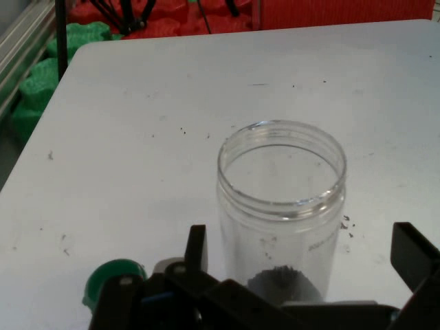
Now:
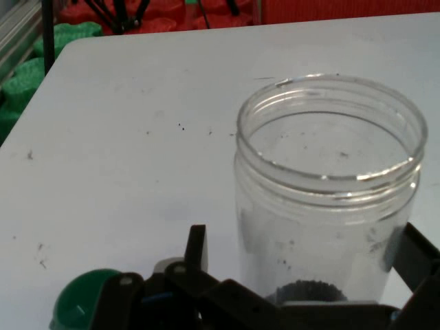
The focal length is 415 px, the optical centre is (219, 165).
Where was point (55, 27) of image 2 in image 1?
[67, 26]
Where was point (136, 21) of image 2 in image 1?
[142, 23]
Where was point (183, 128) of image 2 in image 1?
[184, 132]
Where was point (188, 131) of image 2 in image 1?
[189, 135]
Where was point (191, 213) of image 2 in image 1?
[190, 211]
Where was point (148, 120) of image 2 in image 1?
[153, 124]
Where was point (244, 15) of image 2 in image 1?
[243, 16]
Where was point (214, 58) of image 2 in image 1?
[214, 65]
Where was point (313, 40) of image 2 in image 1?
[305, 48]
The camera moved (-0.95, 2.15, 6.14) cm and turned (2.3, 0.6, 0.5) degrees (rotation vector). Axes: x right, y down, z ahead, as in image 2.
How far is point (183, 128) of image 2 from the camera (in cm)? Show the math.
Same point in image 1: (184, 132)
Lens distortion: small
Corrected for the turn = (184, 132) rotated by (-2.3, -0.6, -0.5) degrees = (179, 149)
Disparity in y = 149 − 128 = 21 px
Pixels from centre = 149 − 165 = -16 px
Depth = (focal length × move down − pixels from centre × move ahead) / disparity = (415 × 2.15 − (-16) × 6.14) / 21 = (892.25 − (-98.24)) / 21 = 990.49 / 21 = 47.2 cm
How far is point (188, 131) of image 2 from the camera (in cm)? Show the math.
Same point in image 1: (189, 135)
Lens distortion: small
Corrected for the turn = (189, 135) rotated by (-2.3, -0.6, -0.5) degrees = (185, 152)
Disparity in y = 152 − 131 = 21 px
Pixels from centre = 152 − 165 = -13 px
Depth = (focal length × move down − pixels from centre × move ahead) / disparity = (415 × 2.15 − (-13) × 6.14) / 21 = (892.25 − (-79.82)) / 21 = 972.07 / 21 = 46.3 cm
